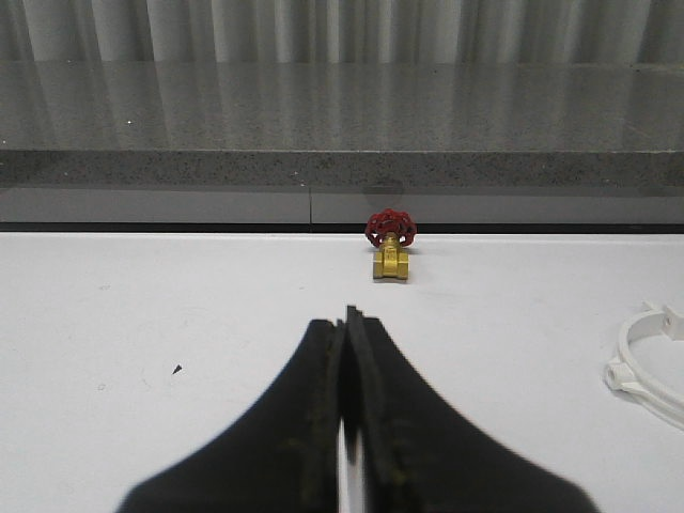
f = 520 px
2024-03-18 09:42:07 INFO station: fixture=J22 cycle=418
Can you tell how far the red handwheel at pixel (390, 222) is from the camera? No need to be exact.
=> 53 centimeters
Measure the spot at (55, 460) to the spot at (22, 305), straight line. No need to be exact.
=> 20 centimeters
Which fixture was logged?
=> J22
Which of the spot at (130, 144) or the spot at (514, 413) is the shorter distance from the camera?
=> the spot at (514, 413)
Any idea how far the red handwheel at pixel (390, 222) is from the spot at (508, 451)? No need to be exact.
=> 47 centimeters
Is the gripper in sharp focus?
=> No, its near parts are blurry
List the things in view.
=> Valve, white curved part, dark gripper, white table, stone-like ledge, corrugated panel
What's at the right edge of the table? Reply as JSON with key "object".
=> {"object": "white curved plastic-looking part"}
